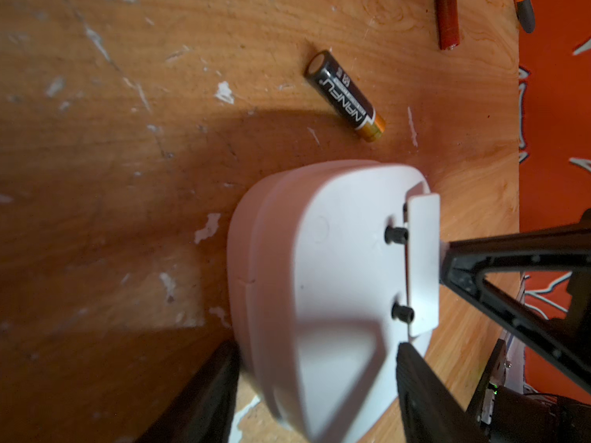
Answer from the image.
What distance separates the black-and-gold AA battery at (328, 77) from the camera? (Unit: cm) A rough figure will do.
~11 cm
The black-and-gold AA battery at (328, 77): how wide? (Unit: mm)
~13 mm
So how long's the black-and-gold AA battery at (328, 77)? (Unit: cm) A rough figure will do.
~5 cm
